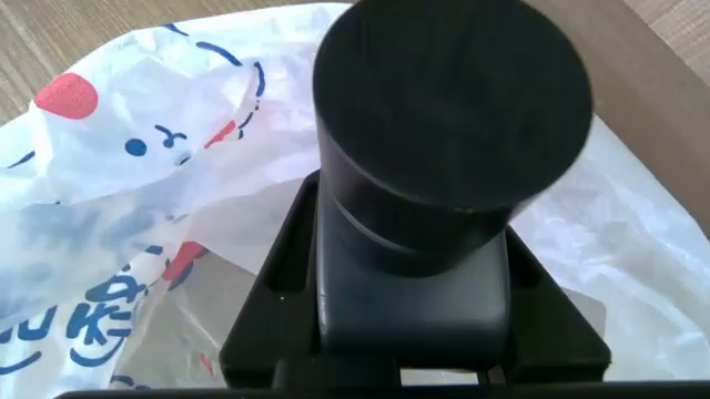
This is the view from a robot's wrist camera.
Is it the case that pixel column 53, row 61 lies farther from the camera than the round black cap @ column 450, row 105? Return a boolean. true
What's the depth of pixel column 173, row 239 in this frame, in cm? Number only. 16.8
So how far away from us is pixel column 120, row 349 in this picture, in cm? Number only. 15.4
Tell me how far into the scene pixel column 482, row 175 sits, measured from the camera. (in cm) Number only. 4.3
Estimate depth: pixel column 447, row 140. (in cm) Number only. 4.4
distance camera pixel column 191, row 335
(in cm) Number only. 17.0
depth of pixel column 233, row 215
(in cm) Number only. 18.4
